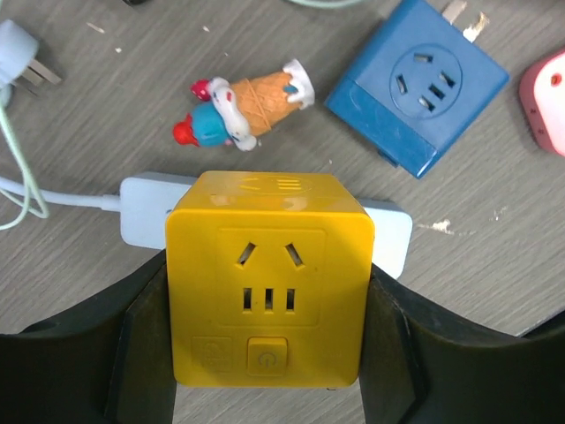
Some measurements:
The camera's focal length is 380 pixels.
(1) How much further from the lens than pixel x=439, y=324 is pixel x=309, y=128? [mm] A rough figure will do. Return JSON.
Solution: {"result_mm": 158}
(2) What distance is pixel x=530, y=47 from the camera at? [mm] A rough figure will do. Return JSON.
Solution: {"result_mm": 212}
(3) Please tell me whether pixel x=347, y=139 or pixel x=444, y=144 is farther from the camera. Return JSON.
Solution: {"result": "pixel x=347, y=139"}
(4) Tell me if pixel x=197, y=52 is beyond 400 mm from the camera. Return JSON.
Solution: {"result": false}
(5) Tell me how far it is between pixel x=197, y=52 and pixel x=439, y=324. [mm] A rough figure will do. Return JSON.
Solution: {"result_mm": 207}
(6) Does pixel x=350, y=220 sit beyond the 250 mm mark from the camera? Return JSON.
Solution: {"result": false}
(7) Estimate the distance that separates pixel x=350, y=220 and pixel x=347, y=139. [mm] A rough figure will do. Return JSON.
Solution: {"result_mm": 140}
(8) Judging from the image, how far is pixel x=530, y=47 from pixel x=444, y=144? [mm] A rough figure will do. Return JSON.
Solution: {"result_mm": 97}
